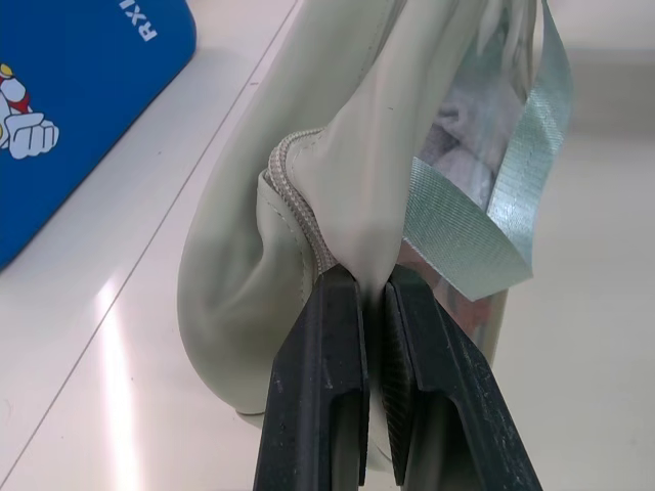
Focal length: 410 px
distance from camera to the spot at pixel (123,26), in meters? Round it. 0.39 meters.
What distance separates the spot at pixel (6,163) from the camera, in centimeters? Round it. 34 centimeters.
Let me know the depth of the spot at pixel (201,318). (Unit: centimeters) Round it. 10 centimeters.
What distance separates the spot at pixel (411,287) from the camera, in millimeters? 79 millimeters.
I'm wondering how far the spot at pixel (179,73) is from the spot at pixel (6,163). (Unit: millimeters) 209 millimeters.
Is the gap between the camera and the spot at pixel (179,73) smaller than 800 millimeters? Yes.
